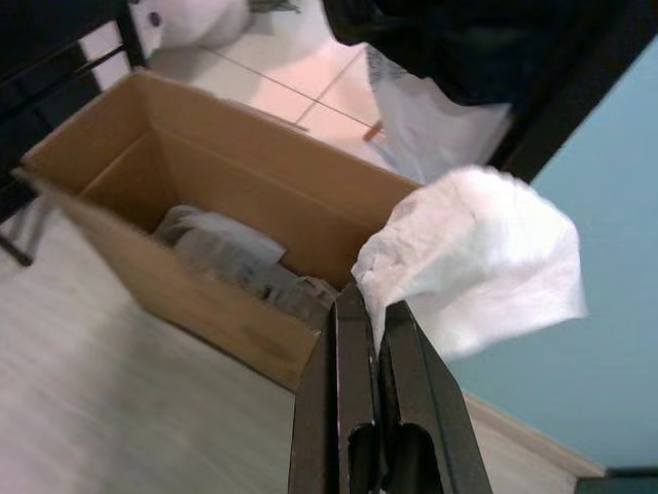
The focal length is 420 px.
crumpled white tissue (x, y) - x=478, y=263
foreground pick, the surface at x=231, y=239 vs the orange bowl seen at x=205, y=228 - not in the image
